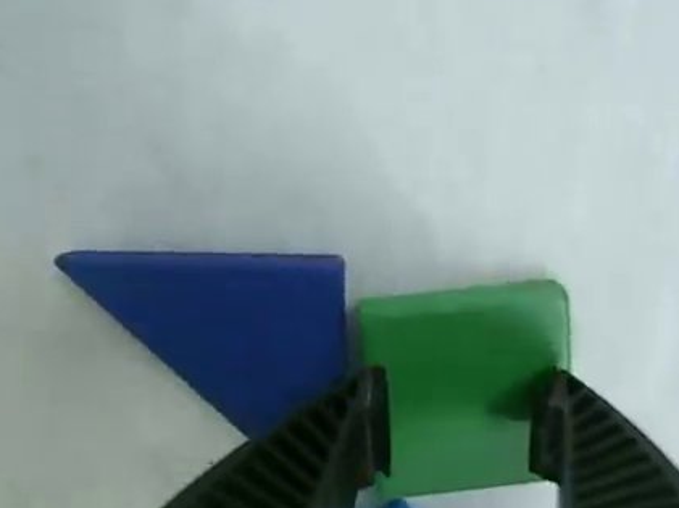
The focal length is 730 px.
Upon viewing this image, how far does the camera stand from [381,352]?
11.8 cm

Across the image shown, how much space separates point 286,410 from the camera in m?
0.127

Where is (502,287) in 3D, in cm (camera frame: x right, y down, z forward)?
(2.6, 0.5, 11.6)

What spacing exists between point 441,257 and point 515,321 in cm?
1.7

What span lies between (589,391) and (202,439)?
0.233 ft

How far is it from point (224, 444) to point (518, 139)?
0.250ft

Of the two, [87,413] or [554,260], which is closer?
[554,260]

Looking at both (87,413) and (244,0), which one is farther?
(87,413)

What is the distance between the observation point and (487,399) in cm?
11.9

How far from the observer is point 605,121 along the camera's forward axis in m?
0.111

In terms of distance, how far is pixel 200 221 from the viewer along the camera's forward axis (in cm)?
12.5

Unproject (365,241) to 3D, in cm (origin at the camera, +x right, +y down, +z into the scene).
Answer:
(0.4, -0.2, 12.2)

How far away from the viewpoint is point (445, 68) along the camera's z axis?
11.3cm

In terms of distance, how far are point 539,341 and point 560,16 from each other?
50 millimetres

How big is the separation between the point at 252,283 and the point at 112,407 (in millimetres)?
40

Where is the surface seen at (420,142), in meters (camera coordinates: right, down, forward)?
(0.013, -0.018, 0.116)

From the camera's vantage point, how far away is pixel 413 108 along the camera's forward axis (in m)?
0.115

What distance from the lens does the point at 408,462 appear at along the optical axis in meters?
0.124

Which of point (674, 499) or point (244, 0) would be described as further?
point (244, 0)

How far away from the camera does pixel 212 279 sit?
12.1 centimetres

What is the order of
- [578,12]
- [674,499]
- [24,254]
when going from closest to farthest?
[674,499]
[578,12]
[24,254]

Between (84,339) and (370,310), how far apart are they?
53mm

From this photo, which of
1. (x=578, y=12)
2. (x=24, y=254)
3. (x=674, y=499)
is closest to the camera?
(x=674, y=499)
